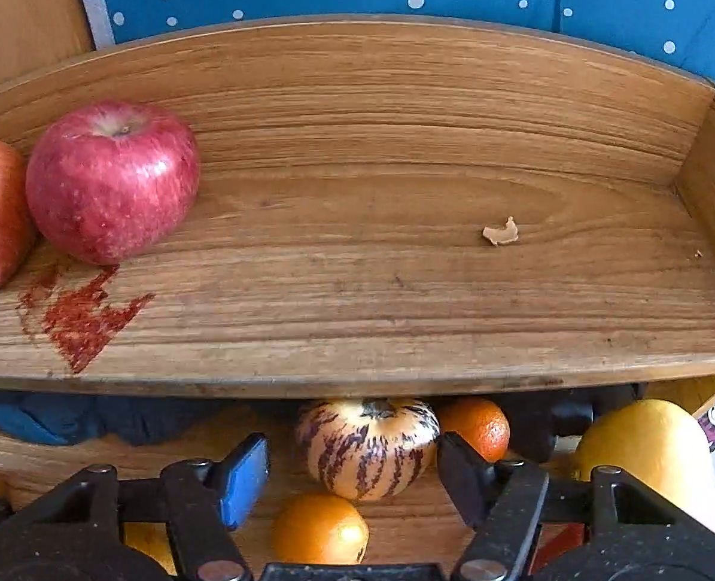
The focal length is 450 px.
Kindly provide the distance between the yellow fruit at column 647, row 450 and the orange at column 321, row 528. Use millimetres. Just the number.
121

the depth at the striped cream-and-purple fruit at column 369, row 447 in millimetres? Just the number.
141

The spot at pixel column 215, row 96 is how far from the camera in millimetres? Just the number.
162

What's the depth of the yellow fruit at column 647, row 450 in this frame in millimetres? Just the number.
129

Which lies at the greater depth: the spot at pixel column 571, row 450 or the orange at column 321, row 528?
spot at pixel column 571, row 450

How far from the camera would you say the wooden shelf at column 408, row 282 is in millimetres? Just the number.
152

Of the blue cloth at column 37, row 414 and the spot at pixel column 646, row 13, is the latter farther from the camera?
No.

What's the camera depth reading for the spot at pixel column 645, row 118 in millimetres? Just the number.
166

